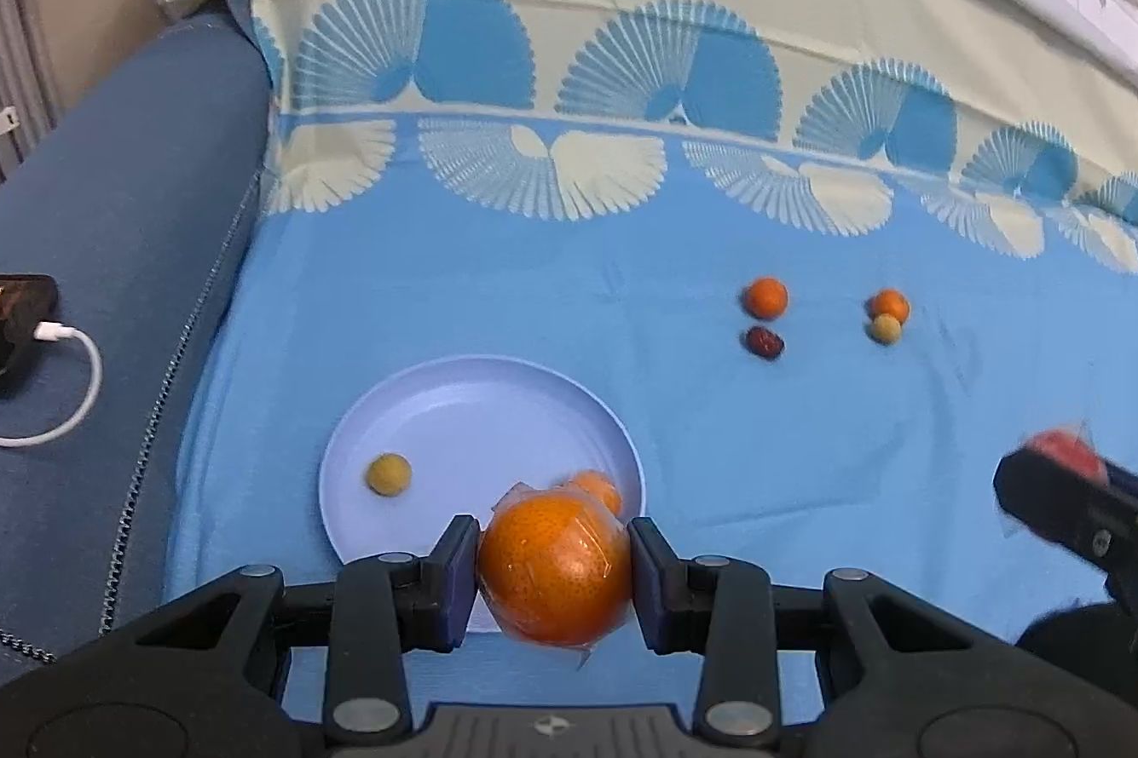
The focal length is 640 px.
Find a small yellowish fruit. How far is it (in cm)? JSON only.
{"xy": [390, 473], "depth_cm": 37.8}
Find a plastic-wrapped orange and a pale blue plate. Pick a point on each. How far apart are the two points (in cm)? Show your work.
Plastic-wrapped orange: pixel (556, 579), depth ≈ 12.2 cm
Pale blue plate: pixel (481, 405), depth ≈ 43.4 cm
Gap in the image plane ≈ 5.6 cm
Depth gap = 43.4 - 12.2 = 31.2 cm
Distance = √(gap in the image plane² + depth gap²) = √(5.6² + 31.2²) = 31.7 cm
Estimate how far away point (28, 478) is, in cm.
22.6
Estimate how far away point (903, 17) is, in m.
0.615
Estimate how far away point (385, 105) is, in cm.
62.2
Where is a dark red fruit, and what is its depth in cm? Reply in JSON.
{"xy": [765, 341], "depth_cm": 49.8}
